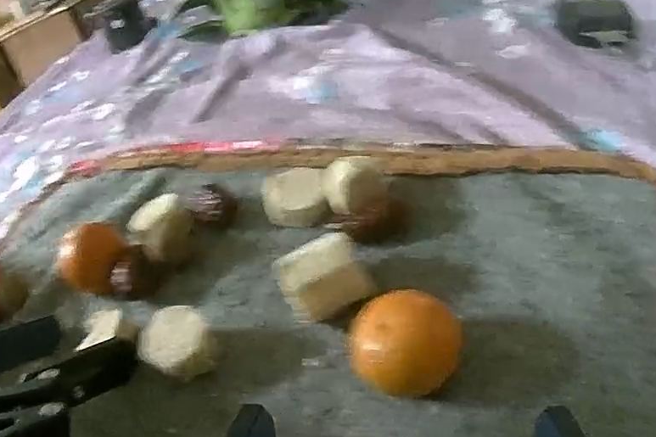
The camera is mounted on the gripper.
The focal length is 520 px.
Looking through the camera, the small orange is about 150 mm away.
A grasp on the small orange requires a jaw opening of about 35 mm.
